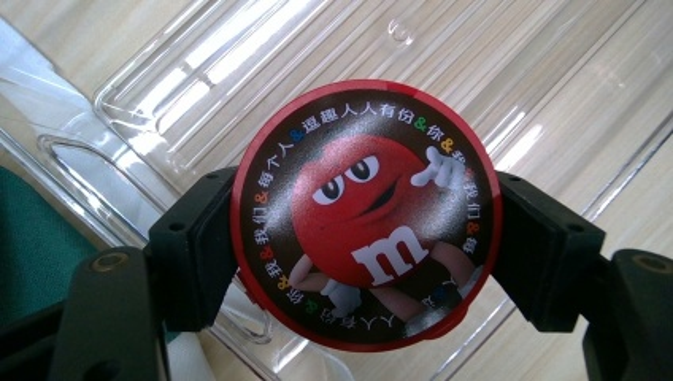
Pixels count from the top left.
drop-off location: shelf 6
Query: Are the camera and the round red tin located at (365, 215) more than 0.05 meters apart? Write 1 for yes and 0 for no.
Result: 1
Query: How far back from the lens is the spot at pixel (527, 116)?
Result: Around 0.178 meters.
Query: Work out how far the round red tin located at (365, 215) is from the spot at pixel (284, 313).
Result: Around 0.030 meters.
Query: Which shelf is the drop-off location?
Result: The drop-off location is shelf 6.
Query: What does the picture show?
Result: A black two-fingered gripper holds a round container with a cartoon candy character on its lid above a clear plastic tray.
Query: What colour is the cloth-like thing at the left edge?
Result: It is dark green.
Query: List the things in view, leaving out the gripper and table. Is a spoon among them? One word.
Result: No
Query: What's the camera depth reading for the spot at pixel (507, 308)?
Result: Around 0.177 meters.
